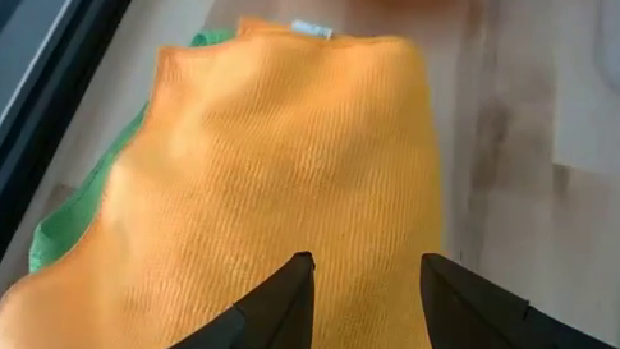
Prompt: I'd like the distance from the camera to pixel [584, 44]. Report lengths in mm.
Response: 252 millimetres

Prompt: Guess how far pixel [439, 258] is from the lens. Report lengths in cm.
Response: 9.9 centimetres

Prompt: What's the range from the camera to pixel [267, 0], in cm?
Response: 27.7 centimetres

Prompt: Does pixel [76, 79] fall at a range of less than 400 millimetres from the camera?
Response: yes

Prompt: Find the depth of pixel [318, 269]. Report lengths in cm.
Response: 14.3 centimetres

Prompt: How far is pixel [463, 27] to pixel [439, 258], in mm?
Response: 208 millimetres

